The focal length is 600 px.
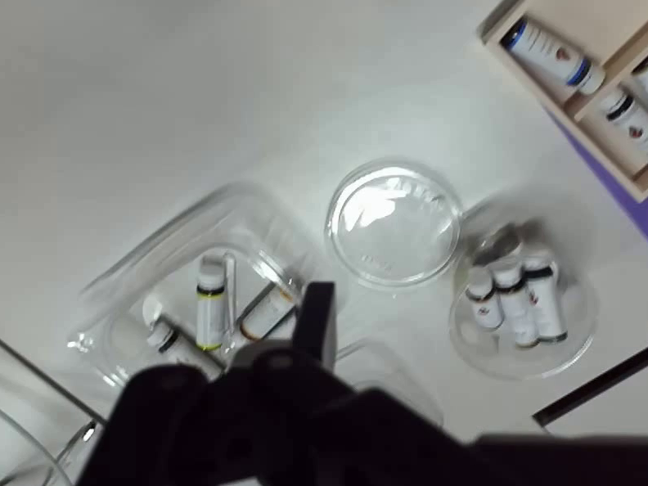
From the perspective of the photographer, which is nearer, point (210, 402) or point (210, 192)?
point (210, 402)

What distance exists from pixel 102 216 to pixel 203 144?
0.11 meters

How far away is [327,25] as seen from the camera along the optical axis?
1.487ft

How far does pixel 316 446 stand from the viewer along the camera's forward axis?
9.6 centimetres

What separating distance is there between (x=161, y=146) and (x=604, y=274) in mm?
395

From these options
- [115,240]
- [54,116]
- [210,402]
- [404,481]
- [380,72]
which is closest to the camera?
[404,481]

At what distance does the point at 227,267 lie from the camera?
0.55m

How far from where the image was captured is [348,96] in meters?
0.47

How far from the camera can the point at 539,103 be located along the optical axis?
458mm

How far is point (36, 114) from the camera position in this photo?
1.652ft

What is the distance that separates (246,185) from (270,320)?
0.12 m

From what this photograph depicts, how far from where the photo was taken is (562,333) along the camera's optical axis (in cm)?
47.2

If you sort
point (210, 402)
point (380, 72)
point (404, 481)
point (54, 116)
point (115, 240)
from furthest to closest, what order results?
1. point (115, 240)
2. point (54, 116)
3. point (380, 72)
4. point (210, 402)
5. point (404, 481)

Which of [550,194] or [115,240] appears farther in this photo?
[115,240]

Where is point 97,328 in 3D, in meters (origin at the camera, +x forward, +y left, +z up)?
(0.584, 0.208, -0.079)

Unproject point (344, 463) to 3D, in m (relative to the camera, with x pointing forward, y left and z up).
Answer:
(0.092, -0.003, -0.033)

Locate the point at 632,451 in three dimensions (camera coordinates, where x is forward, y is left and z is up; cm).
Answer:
(9.0, -4.9, -3.3)

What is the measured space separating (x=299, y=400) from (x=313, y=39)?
398 mm

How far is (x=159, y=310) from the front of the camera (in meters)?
0.57

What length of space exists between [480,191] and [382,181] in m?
0.08

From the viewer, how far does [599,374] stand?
558 millimetres

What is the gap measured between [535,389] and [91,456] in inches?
21.59

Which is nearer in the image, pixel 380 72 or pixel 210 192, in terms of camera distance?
pixel 380 72
